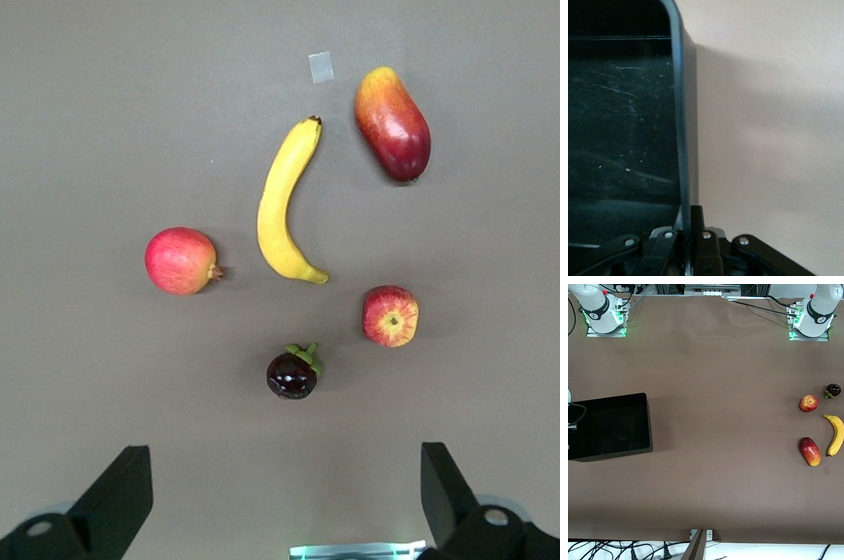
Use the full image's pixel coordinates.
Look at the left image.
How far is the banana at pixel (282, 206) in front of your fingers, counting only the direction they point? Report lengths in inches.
It's 14.1 inches.
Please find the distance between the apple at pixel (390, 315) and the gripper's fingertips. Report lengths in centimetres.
Around 35.9 centimetres, I'd say.
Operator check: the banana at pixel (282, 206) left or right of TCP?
Looks like left.
